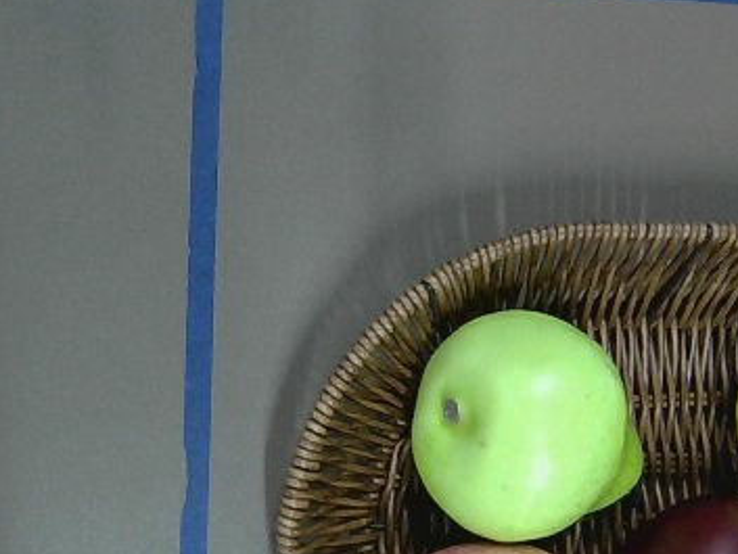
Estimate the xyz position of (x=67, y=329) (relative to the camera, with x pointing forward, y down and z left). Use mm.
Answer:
(341, 19, 109)

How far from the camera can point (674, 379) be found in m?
0.383

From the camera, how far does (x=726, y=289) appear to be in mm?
375

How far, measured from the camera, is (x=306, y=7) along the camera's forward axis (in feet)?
1.175

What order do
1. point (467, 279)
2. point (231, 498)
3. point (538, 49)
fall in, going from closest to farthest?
1. point (467, 279)
2. point (231, 498)
3. point (538, 49)

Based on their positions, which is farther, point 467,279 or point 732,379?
point 732,379

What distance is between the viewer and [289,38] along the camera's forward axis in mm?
357

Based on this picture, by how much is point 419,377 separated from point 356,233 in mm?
59

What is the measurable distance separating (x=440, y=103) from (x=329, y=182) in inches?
2.06

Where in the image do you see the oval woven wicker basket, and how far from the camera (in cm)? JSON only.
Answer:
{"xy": [346, 410], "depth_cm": 33.0}

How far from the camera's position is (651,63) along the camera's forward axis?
39.1cm

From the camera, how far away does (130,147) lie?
0.345m

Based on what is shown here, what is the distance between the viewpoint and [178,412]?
13.82 inches

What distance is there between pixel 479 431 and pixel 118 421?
0.131 m

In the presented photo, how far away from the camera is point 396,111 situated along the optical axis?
14.45 inches

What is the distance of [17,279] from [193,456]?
0.299 ft

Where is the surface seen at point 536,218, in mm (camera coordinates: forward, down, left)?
(381, -22, -64)

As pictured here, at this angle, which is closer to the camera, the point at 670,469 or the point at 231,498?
the point at 231,498
